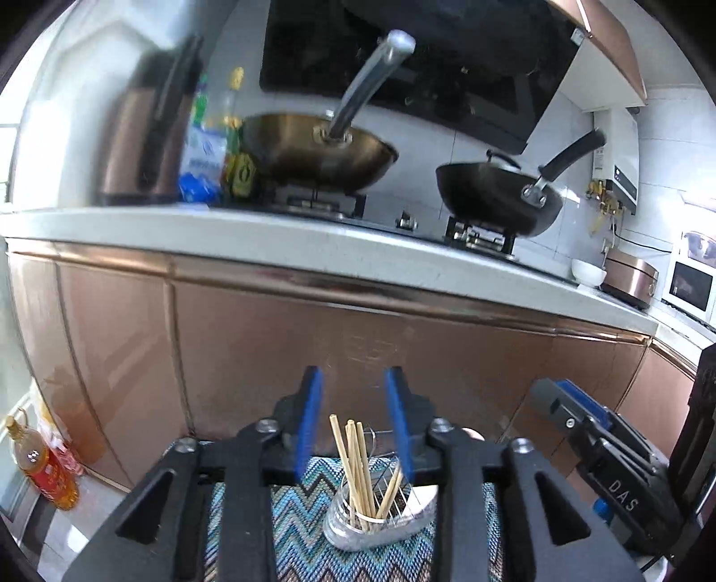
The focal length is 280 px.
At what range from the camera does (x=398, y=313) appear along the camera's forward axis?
0.314 m

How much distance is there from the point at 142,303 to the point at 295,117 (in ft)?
1.148

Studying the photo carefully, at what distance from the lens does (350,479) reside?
0.733 ft

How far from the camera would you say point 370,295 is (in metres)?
0.302

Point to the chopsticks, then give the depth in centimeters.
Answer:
(358, 470), 23.5 centimeters

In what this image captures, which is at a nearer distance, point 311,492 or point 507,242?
point 311,492

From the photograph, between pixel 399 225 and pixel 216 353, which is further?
pixel 399 225

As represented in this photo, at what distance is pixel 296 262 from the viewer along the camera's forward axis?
27.6 cm

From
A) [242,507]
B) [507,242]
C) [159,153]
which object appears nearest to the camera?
[242,507]

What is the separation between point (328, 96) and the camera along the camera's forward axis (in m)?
0.673

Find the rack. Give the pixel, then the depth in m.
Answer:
(381, 519), 0.215 m

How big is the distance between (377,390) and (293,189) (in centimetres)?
48.5

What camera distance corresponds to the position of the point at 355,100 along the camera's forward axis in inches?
10.96

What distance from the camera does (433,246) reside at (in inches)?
12.31

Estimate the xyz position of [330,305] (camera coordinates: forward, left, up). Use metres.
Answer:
(0.302, 0.027, -0.005)

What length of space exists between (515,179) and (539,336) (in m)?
0.288

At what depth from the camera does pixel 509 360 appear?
366 millimetres

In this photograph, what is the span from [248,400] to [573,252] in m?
1.346

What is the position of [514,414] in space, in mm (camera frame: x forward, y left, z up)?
(422, -301, -212)

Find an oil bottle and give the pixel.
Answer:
(43, 470)
